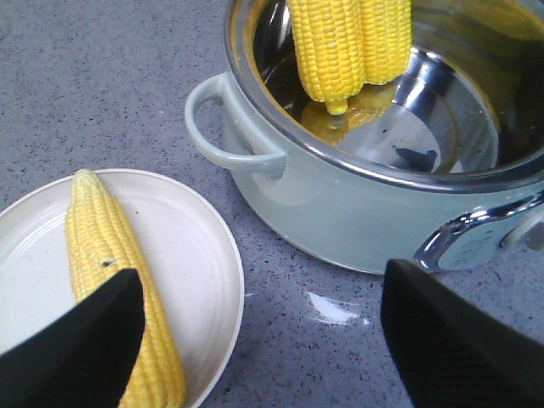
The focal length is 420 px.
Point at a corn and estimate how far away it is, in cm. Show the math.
Pixel: (327, 34)
Endpoints: (297, 58), (362, 52)
Span in the image = √((362 − 297)² + (58 − 52)²) = 65 px
Actual span ≈ 4.7 cm
Distance from the camera = focal length × actual span ÷ span in the image = 420 × 4.7 ÷ 65 = 30.4 cm
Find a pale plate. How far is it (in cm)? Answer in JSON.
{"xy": [188, 242], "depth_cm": 32.3}
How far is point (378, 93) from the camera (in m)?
0.36
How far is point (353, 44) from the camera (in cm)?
30.0
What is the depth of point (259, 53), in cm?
30.7
